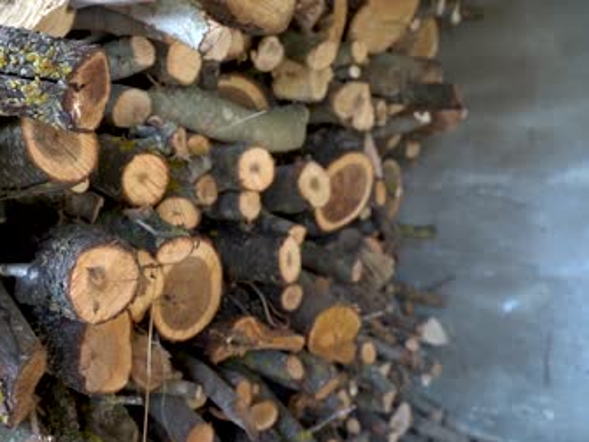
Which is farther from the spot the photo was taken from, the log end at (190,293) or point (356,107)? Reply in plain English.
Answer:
When the log end at (190,293) and point (356,107) are compared by camera distance, the farther is point (356,107).
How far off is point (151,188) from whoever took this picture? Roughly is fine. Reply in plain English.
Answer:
From the lens, point (151,188) is about 1.4 meters away.
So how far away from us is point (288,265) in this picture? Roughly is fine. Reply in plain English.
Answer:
Seen from the camera, point (288,265) lies at a depth of 1.6 meters.
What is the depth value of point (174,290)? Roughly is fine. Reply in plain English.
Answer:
In camera coordinates, point (174,290) has a depth of 1.5 meters.
